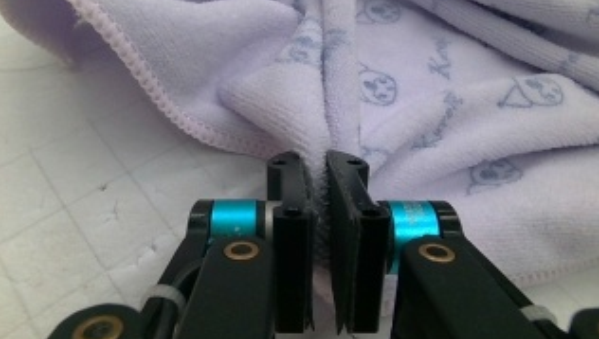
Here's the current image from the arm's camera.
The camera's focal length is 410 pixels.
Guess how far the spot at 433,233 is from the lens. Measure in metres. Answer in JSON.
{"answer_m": 0.082}
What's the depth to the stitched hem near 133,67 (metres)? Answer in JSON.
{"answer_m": 0.097}
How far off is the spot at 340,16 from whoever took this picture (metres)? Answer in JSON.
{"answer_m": 0.145}
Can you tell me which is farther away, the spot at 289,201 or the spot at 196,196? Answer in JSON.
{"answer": "spot at 196,196"}
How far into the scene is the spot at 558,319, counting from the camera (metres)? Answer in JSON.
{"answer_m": 0.104}
